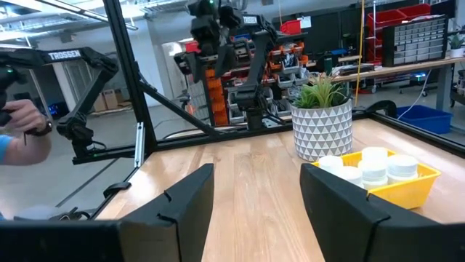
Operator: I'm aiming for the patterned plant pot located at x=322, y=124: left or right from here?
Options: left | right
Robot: right
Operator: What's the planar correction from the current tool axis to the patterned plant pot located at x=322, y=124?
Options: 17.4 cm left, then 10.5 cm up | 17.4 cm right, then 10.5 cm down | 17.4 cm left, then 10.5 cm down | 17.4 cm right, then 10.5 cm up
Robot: 17.4 cm right, then 10.5 cm down
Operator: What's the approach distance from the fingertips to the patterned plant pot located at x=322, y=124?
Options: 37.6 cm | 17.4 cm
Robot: 37.6 cm
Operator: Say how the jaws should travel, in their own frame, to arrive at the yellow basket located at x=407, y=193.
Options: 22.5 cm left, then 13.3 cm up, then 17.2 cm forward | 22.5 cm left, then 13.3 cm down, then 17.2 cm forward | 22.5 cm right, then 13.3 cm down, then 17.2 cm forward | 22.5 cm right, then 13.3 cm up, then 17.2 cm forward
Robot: 22.5 cm right, then 13.3 cm down, then 17.2 cm forward
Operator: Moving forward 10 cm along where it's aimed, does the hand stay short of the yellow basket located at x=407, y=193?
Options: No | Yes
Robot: Yes
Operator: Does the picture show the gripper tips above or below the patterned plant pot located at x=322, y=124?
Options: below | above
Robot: below
